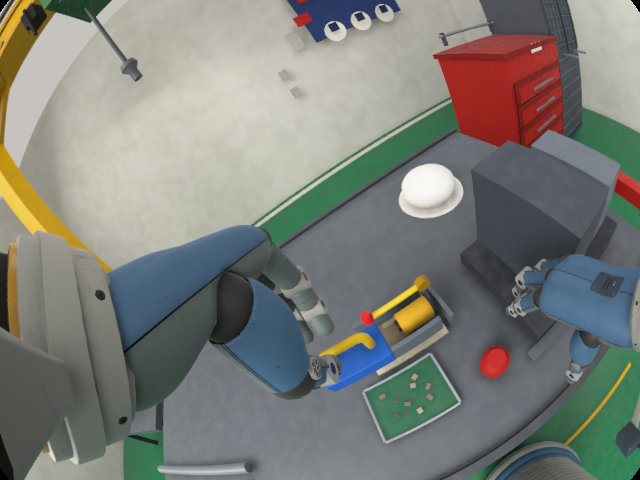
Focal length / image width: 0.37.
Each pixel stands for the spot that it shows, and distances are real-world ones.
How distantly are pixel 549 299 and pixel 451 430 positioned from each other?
459 mm

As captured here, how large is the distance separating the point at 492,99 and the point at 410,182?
116.3 centimetres

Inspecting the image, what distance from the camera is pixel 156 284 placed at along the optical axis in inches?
2.85

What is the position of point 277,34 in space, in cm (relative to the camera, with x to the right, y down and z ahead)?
(-57.8, -279.3, 232.7)

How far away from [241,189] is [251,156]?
54.7cm

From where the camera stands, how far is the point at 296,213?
3.299 metres

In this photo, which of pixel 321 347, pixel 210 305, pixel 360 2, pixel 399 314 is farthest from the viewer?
pixel 360 2

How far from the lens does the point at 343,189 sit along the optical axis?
3.078 m

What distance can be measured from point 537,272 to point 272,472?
0.898m

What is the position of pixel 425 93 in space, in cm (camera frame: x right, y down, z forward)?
(184.8, -256.7, 331.1)

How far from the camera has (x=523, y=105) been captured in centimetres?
101.4

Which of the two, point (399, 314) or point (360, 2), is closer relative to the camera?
point (399, 314)

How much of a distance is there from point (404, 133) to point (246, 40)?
2.711 meters

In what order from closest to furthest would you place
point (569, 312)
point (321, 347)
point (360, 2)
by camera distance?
point (569, 312) → point (321, 347) → point (360, 2)

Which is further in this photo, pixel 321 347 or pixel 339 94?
pixel 339 94

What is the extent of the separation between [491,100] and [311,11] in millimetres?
2614

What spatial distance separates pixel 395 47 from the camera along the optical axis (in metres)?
2.753

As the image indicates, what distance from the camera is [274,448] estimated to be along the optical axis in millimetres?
565

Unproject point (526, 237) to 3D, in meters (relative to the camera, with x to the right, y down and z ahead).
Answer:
(0.416, -0.005, 0.349)

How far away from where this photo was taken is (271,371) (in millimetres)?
117

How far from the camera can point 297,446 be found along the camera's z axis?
545 millimetres

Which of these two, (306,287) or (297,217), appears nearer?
(306,287)

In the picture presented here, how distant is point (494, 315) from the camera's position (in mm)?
526
